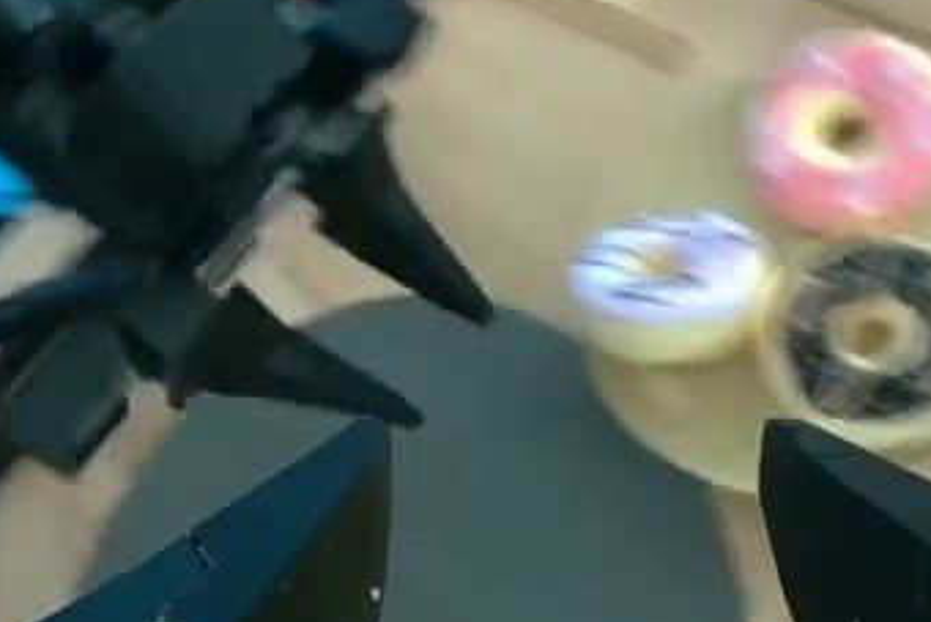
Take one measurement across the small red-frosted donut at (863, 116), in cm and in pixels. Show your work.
True size ≈ 7.8 cm
Opposite edges: (826, 229), (889, 39)
Size in the image = √((889 - 826)² + (229 - 39)²) = 200 px
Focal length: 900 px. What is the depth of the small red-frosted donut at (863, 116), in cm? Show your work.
Distance from the camera = focal length · true size / size in the image = 900 · 7.8 / 200 = 35.1 cm
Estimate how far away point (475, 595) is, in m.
0.383
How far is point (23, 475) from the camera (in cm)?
54.6
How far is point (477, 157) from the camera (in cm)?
48.8
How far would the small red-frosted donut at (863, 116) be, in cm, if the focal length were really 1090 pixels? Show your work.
Distance from the camera = focal length · true size / size in the image = 1090 · 7.8 / 200 = 42.5 cm
